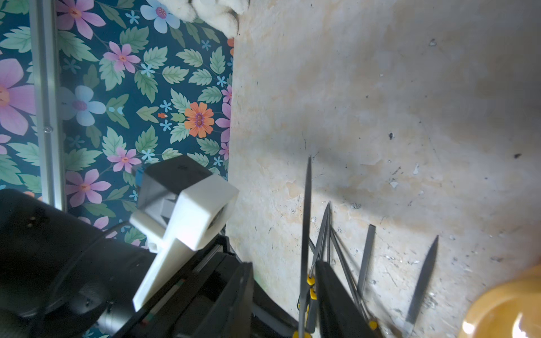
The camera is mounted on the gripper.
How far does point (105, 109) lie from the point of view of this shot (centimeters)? Approx. 46.6 cm.
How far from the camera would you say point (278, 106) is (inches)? Approx. 14.2 in.
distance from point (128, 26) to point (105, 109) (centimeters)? Approx. 19.5 cm.
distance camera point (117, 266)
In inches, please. Approx. 5.1 in.
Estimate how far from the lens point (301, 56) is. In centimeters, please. Approx. 31.0 cm.
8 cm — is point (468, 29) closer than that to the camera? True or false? False.
